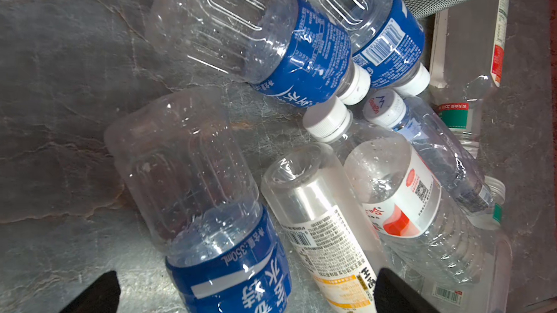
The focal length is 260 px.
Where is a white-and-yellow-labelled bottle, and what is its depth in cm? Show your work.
Location: (324, 239)
Edge pixels: (304, 264), (372, 226)
Size in the image = √((372 - 304)² + (264 - 226)²) = 78 px
True size ≈ 5.5 cm
Distance from the camera = focal length × true size / size in the image = 260 × 5.5 / 78 = 18.3 cm
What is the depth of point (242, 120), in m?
0.202
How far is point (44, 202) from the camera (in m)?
0.142
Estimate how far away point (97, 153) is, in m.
0.155
